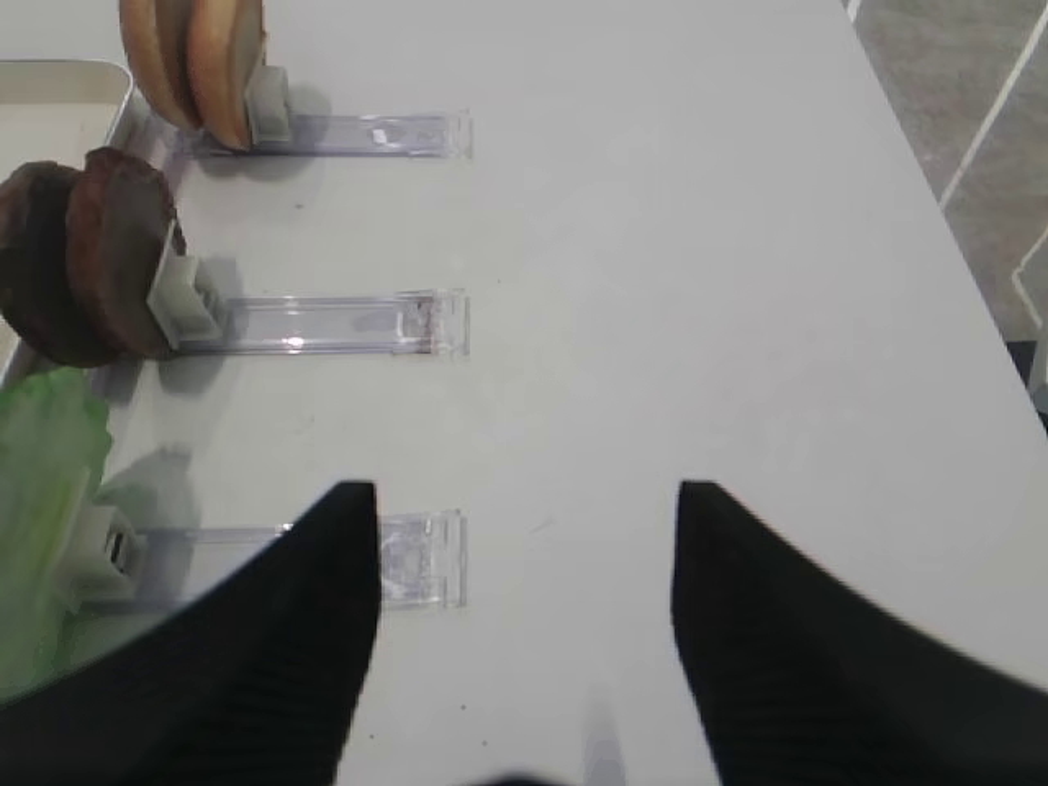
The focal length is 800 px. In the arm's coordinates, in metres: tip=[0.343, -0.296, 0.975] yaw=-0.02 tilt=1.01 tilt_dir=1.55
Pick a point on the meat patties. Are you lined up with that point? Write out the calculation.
Meat patties: pixel (90, 252)
Going straight down, the gripper lands at: (518, 763)
Error right in the image ~ -0.143 m
Error up in the image ~ 0.137 m
Image right, in the arm's axes = (cos(yaw), sin(yaw)) = (cos(-0.02), sin(-0.02)) = (1.000, -0.020)
Image up, in the arm's axes = (-sin(yaw), cos(yaw)) = (0.020, 1.000)
Move = error right * image right + error up * image up = -0.143 * (1.000, -0.020) + 0.137 * (0.020, 1.000) = (-0.140, 0.140) m
Target = tip + move = (0.343, -0.296) + (-0.140, 0.140) = (0.203, -0.156) m
Distance to move = sqrt((-0.140)**2 + 0.140**2) = 0.198 m
Lined up (within 0.02 m)? 0.198 >= 0.02, so no
